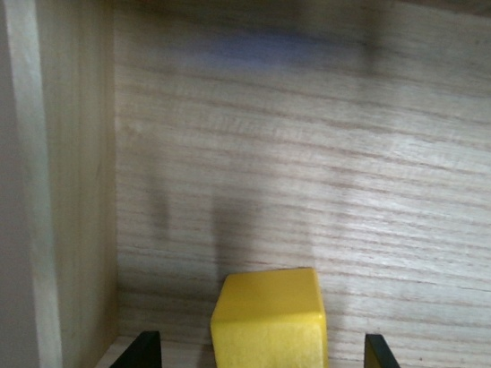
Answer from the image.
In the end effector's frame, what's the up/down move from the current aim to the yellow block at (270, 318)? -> Up by 0.019 meters.
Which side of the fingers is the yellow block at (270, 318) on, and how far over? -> Right by 0.003 meters.
